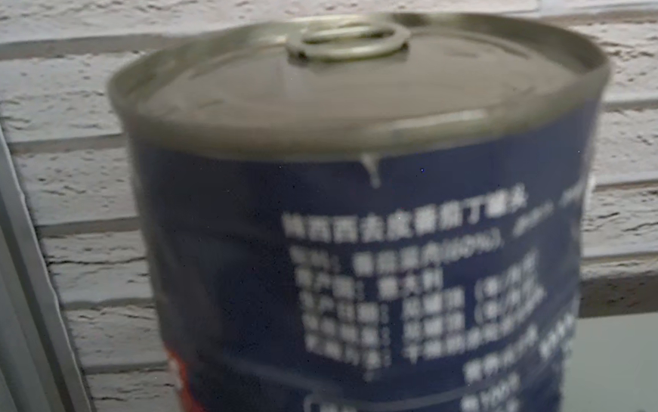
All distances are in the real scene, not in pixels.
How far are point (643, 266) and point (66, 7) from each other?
1.175 feet

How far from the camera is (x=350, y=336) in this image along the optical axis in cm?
6.2

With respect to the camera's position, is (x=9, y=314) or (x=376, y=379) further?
(x=9, y=314)

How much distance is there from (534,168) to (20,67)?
0.285 metres

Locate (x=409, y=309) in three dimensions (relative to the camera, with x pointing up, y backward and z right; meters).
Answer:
(-0.011, -0.060, 0.010)

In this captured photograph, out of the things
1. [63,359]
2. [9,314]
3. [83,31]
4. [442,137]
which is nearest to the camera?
[442,137]

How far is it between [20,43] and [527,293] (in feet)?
0.922

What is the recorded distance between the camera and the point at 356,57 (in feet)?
0.272

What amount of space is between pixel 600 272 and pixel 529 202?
11.84 inches

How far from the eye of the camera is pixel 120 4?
0.836ft

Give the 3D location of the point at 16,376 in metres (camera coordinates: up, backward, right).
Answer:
(-0.086, -0.310, -0.171)

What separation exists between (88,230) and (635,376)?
28.2 cm

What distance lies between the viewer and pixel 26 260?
302mm

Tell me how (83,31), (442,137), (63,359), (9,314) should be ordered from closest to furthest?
(442,137)
(83,31)
(9,314)
(63,359)

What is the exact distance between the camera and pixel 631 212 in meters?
0.297

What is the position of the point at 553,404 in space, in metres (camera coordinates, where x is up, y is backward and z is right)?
(-0.029, -0.079, 0.035)

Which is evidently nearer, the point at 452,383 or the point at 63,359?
the point at 452,383

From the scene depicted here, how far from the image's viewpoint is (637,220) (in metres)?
0.300

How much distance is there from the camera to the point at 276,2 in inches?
9.88

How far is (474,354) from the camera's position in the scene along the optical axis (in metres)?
0.064

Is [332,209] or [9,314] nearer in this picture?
[332,209]

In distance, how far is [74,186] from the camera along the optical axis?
0.299m

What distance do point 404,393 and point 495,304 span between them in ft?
0.050
